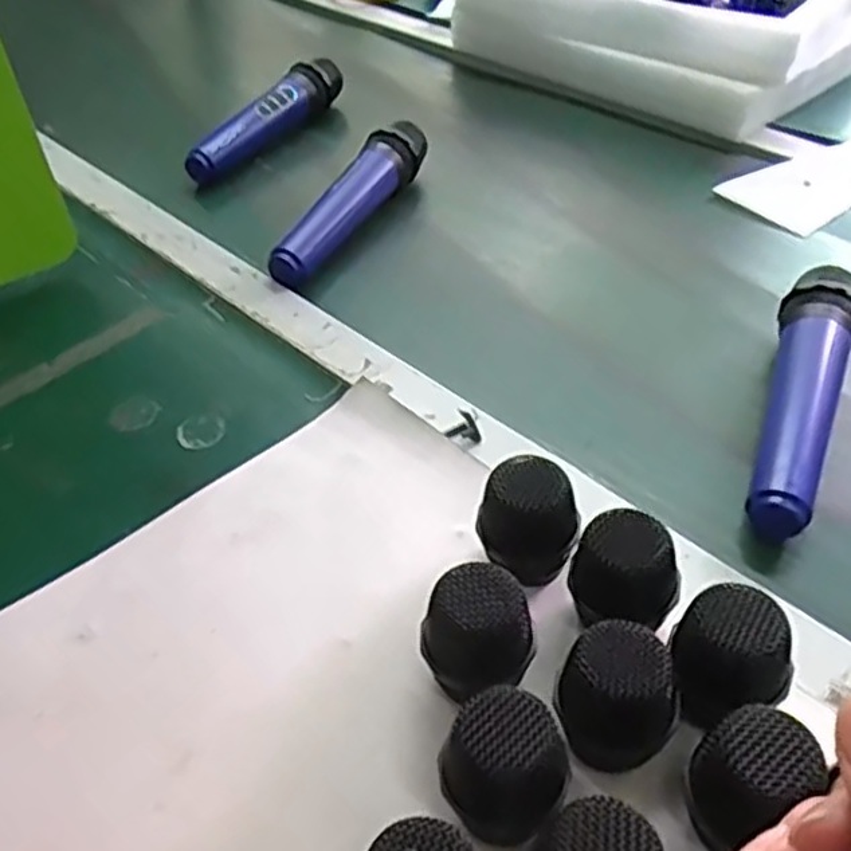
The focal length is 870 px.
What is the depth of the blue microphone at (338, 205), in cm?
67.0
